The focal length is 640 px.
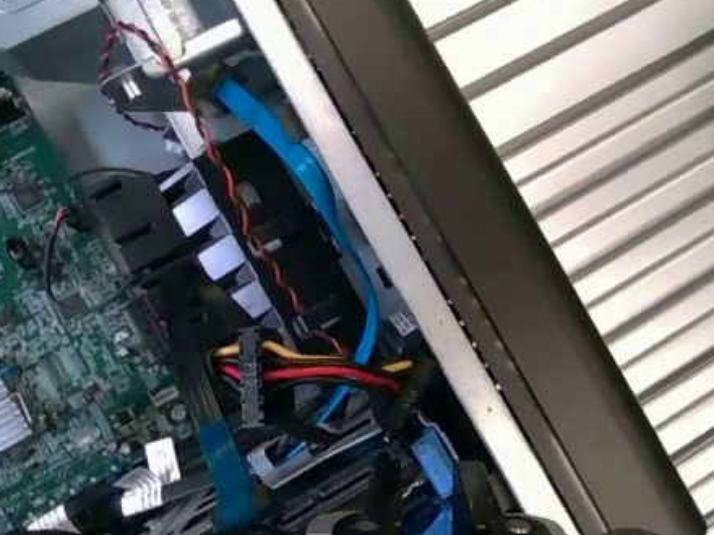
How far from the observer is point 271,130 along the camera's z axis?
0.649ft

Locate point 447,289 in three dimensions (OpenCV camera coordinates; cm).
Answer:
(2.6, 0.6, 18.4)

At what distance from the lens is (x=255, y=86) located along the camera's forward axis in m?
0.225

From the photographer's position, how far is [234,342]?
0.551 feet

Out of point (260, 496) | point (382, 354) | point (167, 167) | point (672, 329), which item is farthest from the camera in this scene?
point (672, 329)

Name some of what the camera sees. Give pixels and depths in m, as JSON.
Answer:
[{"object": "disk", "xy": [429, 511], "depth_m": 0.218}]

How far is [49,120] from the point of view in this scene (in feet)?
1.118

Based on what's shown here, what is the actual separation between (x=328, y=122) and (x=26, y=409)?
0.228 m

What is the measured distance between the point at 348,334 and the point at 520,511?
9.4 centimetres

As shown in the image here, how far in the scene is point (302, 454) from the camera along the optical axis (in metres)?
0.230

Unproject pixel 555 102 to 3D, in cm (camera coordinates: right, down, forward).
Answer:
(11.6, -9.6, 37.4)

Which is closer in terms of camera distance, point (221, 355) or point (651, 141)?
point (221, 355)

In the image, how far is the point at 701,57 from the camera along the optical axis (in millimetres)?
376

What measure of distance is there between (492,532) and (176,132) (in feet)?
0.670

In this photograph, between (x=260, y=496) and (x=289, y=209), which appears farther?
(x=289, y=209)

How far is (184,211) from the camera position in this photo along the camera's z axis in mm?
257

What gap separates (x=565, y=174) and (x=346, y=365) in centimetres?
25.8

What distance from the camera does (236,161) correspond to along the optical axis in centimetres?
25.5
